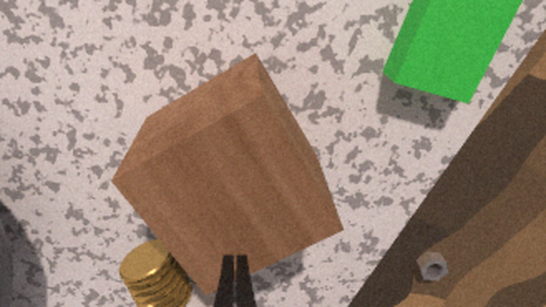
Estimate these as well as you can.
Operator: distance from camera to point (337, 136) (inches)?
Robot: Its depth is about 7.8 in.
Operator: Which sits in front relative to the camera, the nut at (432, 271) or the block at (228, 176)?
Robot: The closer one is the block.
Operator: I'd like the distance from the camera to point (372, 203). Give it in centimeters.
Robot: Close to 21.6 cm.
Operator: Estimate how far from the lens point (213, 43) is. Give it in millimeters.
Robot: I'd estimate 175 mm.
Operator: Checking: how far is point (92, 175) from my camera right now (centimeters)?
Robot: Maybe 19.9 cm.
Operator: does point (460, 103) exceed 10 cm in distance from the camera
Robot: yes
